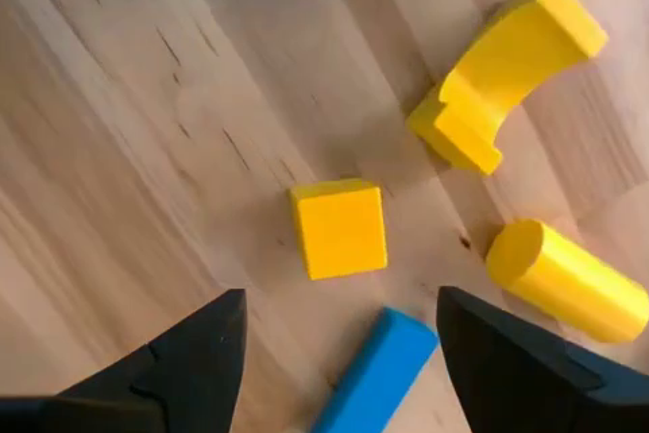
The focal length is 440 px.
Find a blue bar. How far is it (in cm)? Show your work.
Pixel: (374, 386)
Edge pixels: (343, 374), (397, 408)
Size in pixels = √((397 − 343)² + (408 − 374)²) = 64 px
Physical size ≈ 2.8 cm
Distance from the camera = focal length × physical size / size in pixels = 440 × 2.8 / 64 = 19.2 cm
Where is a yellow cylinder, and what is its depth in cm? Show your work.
Pixel: (567, 279)
Edge pixels: (494, 239), (644, 327)
Size in pixels = √((644 − 494)² + (327 − 239)²) = 174 px
Physical size ≈ 6.9 cm
Distance from the camera = focal length × physical size / size in pixels = 440 × 6.9 / 174 = 17.4 cm
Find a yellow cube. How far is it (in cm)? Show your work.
Pixel: (339, 228)
Edge pixels: (298, 234), (383, 220)
Size in pixels = √((383 − 298)² + (234 − 220)²) = 86 px
Physical size ≈ 3.0 cm
Distance from the camera = focal length × physical size / size in pixels = 440 × 3.0 / 86 = 15.3 cm
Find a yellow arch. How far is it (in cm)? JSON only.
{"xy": [506, 74], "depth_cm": 16.4}
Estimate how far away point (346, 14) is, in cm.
16.9
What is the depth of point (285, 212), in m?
0.18
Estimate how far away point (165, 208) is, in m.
0.18
